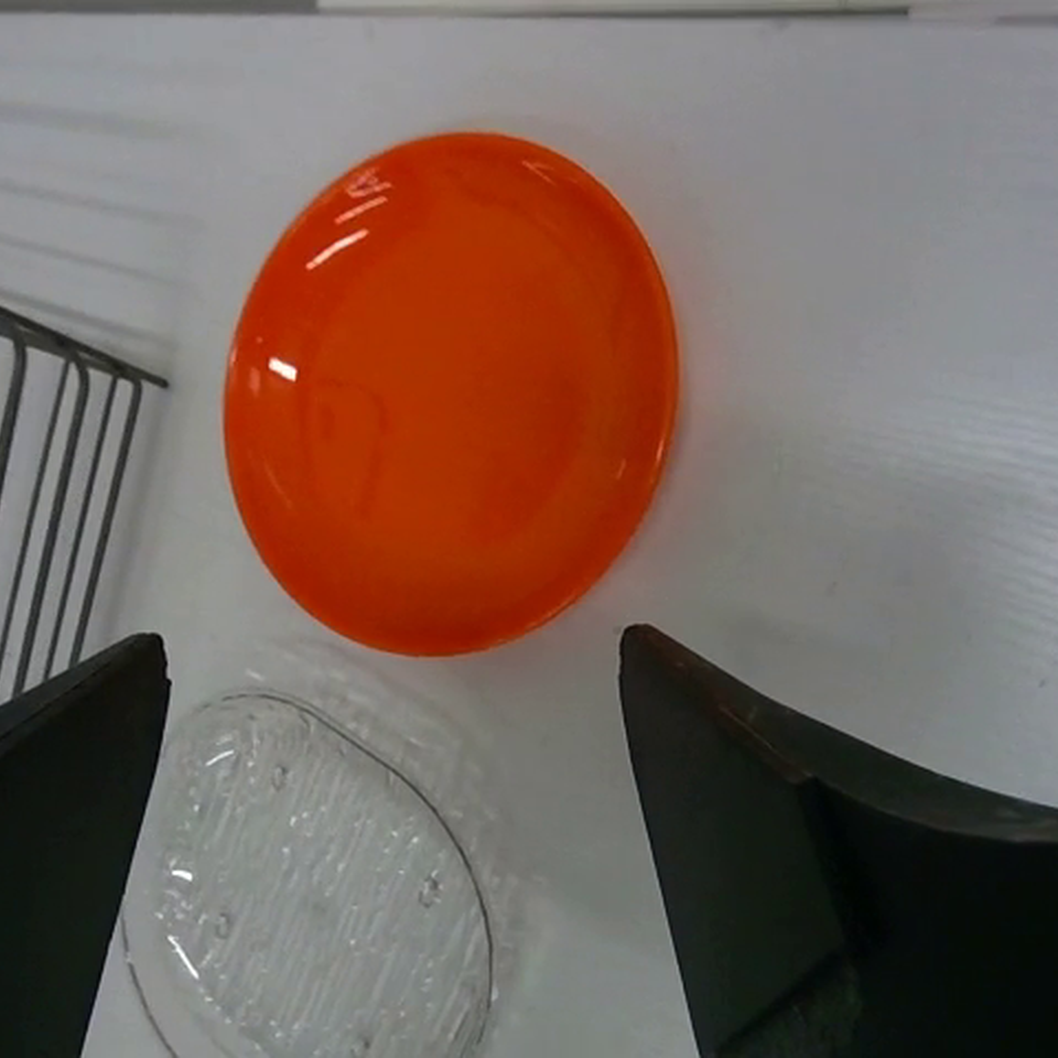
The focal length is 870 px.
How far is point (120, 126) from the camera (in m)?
0.35
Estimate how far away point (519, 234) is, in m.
0.25
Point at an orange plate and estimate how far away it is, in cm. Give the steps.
Pixel: (450, 397)
Opposite edges: (450, 135), (450, 653)
Size in the image = 653 - 135 = 518 px
Physical size ~ 15.1 cm
Depth = focal length * physical size / size in the image = 870 * 15.1 / 518 = 25.4 cm
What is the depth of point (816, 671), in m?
0.21
